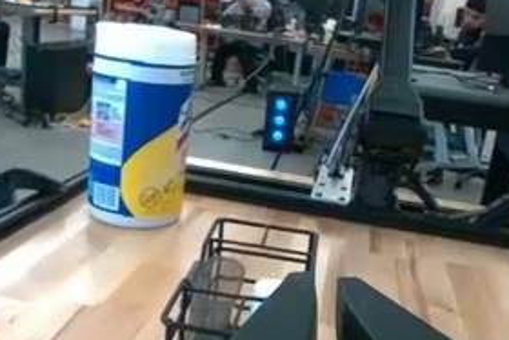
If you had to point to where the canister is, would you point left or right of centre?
left
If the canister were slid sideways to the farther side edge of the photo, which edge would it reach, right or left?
right
